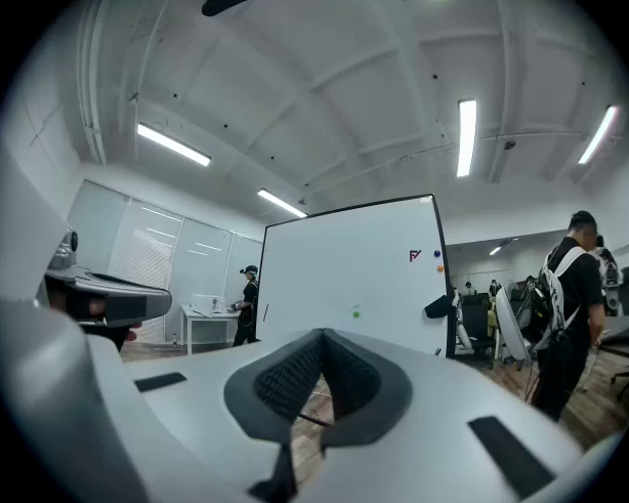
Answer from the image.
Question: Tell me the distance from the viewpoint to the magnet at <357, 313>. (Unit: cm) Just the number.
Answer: 76

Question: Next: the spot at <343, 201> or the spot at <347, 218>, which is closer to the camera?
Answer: spot at <347, 218>

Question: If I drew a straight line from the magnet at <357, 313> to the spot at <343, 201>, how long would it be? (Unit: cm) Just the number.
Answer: 431

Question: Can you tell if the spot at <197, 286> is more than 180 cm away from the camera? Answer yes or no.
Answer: Yes

